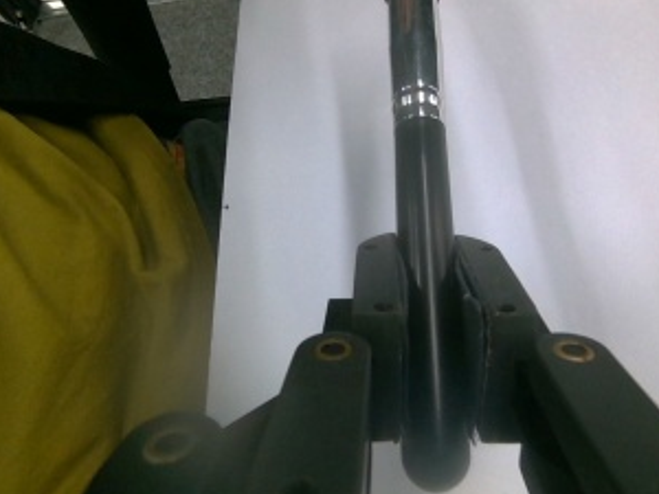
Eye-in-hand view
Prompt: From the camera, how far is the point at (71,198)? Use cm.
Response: 28.5 centimetres.

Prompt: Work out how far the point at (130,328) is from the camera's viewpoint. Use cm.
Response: 27.1 centimetres.

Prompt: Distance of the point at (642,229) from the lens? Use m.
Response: 0.174 metres.

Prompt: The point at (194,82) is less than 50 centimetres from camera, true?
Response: No.

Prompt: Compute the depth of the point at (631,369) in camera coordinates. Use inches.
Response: 6.2 inches.

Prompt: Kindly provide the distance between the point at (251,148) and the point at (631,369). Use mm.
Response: 180 millimetres.

